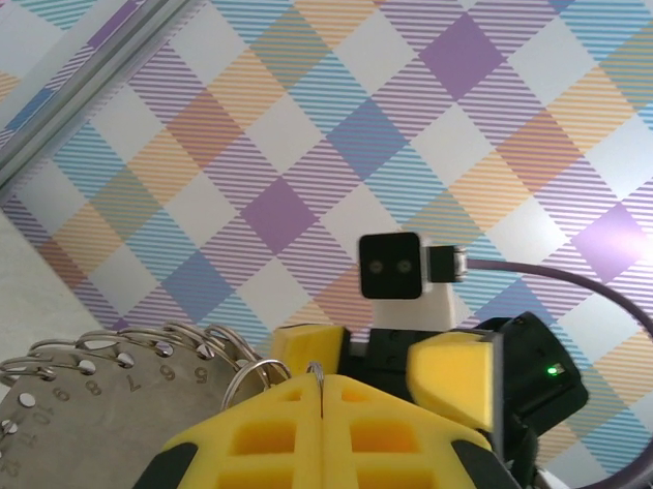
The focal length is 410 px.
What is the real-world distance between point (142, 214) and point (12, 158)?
0.209 m

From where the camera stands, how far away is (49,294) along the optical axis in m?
0.543

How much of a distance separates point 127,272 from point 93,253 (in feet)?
0.211

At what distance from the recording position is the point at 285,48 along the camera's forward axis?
59.7 centimetres

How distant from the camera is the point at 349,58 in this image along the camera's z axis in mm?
592

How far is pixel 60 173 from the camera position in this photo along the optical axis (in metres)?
0.639

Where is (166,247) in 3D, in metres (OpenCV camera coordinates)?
(-0.257, 0.005, 0.644)

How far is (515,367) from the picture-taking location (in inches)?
10.35

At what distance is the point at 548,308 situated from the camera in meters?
0.617

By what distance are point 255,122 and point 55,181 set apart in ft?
1.116

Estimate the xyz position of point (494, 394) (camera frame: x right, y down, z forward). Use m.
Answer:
(0.065, 0.059, 0.159)

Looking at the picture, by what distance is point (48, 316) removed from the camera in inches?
20.30

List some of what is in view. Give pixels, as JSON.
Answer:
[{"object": "keyring", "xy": [125, 335]}]

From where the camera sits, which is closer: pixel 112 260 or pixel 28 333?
pixel 28 333

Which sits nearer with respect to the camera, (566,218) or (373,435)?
(373,435)

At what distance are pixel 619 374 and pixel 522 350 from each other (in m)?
0.495

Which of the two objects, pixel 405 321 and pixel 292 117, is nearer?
pixel 405 321

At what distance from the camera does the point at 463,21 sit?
57.3 cm
